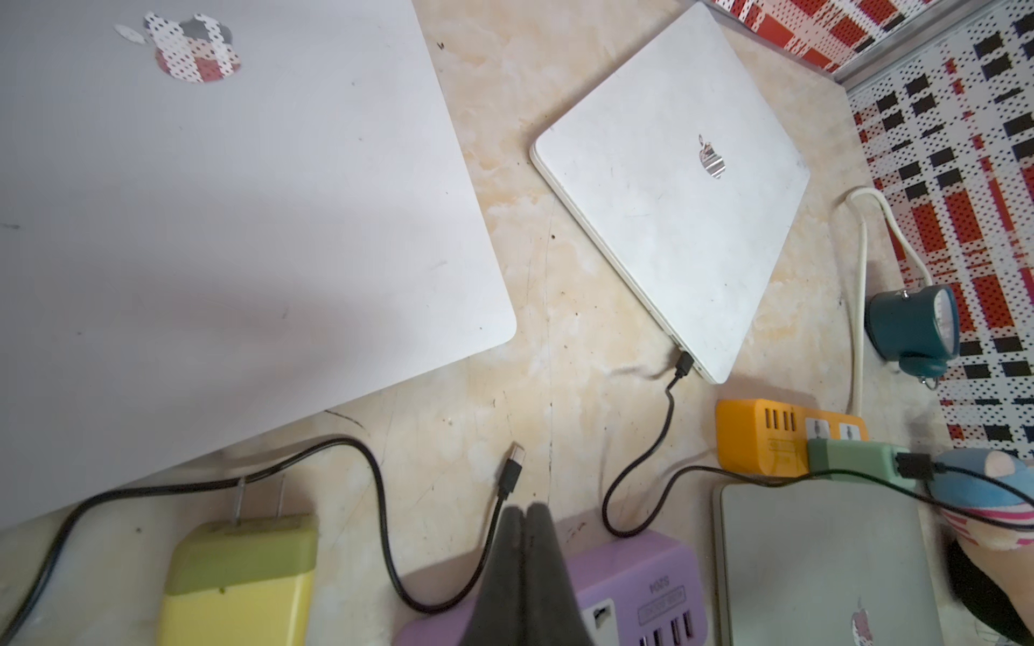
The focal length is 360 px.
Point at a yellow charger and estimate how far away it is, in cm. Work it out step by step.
Pixel: (766, 429)
Edge pixels: (786, 476), (794, 405)
Apparent size = sqrt((794 - 786)**2 + (476 - 405)**2) = 71 px
Real size ~ 5.0 cm
Depth = focal length * real size / apparent size = 360 * 5.0 / 71 = 25.4 cm
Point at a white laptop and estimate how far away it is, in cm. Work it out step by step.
Pixel: (676, 122)
Edge pixels: (611, 75), (769, 275)
Apparent size = sqrt((769 - 611)**2 + (275 - 75)**2) = 255 px
Real size ~ 21.1 cm
Depth = focal length * real size / apparent size = 360 * 21.1 / 255 = 29.8 cm
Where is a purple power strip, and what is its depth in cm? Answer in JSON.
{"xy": [641, 573], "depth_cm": 18.3}
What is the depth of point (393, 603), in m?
0.159
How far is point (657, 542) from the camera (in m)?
0.207
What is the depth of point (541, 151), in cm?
23.1
